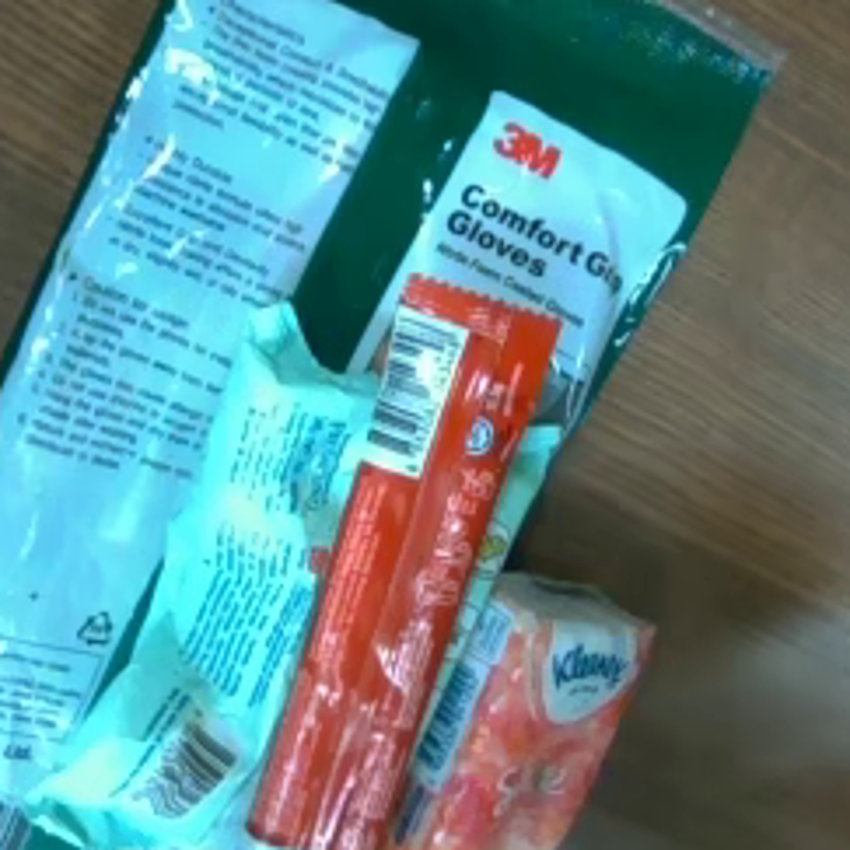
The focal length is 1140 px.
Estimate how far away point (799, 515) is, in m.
0.315
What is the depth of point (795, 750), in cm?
32.5
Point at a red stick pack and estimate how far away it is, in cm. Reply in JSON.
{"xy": [470, 344], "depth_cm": 23.0}
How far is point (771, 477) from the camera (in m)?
0.311
